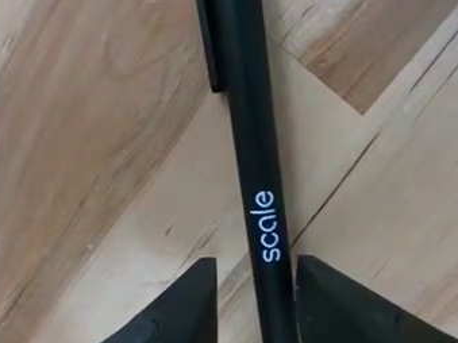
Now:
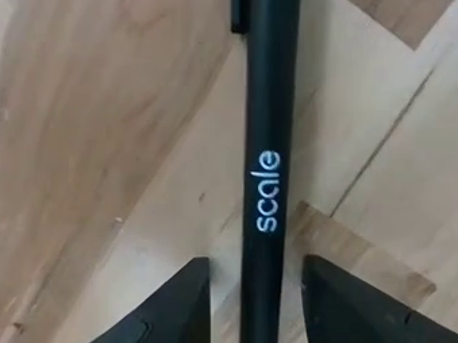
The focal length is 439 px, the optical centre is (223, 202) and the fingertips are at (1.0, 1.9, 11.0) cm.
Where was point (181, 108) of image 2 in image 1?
[155, 150]
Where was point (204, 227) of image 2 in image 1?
[169, 258]
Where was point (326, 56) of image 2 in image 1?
[286, 114]
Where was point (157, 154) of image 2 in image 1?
[131, 189]
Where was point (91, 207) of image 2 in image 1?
[65, 233]
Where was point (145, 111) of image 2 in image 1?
[121, 150]
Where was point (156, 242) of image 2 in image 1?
[123, 270]
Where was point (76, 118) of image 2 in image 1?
[57, 152]
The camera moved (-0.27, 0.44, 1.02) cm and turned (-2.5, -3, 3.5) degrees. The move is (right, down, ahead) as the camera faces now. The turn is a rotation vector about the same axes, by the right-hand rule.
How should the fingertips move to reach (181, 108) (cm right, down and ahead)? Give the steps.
Match in image 1: (155, 150)
Lens distortion: small
Without the rotation = (155, 150) rotated by (2.5, 3, -3.5) degrees = (174, 134)
Disparity in y = 134 − 108 = 26 px
Pixels from centre = 134 − 202 = -68 px
Depth = (focal length × move down − pixels from centre × move ahead) / disparity = (439 × 0.44 − (-68) × 1.02) / 26 = (193.16 − (-69.36)) / 26 = 262.52 / 26 = 10.1 cm
Right of the camera = (x − centre x) × depth / focal length = (181 − 223) × 10.1 / 439 = -1.0 cm
Down from the camera = (y − centre y) × depth / focal length = (108 − 202) × 10.1 / 439 = -2.2 cm
Offset = (right, down, depth) − fingertips = (-1.0, -2.2, 10.1) − (1.0, 1.9, 11.0) = (-2.0, -4.1, -0.9) cm
Between the fingers? no
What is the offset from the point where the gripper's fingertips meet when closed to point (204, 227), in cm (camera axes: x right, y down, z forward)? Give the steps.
Match in image 1: (169, 258)
Lens distortion: small
Without the rotation = (169, 258) rotated by (2.5, 3, -3.5) degrees = (195, 241)
Disparity in y = 241 − 227 = 14 px
Pixels from centre = 241 − 202 = 39 px
Depth = (focal length × move down − pixels from centre × move ahead) / disparity = (439 × 0.44 − 39 × 1.02) / 14 = (193.16 − 39.78) / 14 = 153.38 / 14 = 11.0 cm
Right of the camera = (x − centre x) × depth / focal length = (204 − 223) × 11.0 / 439 = -0.5 cm
Down from the camera = (y − centre y) × depth / focal length = (227 − 202) × 11.0 / 439 = 0.6 cm
Offset = (right, down, depth) − fingertips = (-0.5, 0.6, 11.0) − (1.0, 1.9, 11.0) = (-1.5, -1.3, 0.0) cm
Between the fingers? maybe
